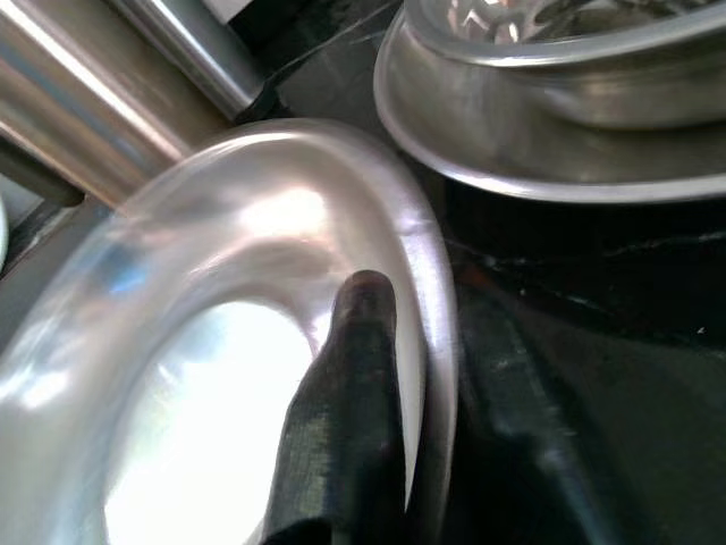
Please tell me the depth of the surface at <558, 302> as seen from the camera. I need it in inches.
approximately 4.4 in
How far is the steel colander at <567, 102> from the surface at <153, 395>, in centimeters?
approximately 16.9 cm
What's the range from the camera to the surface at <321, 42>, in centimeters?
approximately 31.0 cm
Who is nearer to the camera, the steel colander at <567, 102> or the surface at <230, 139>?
the steel colander at <567, 102>
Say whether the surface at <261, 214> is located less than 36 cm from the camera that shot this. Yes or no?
yes
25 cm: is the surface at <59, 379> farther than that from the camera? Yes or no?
no
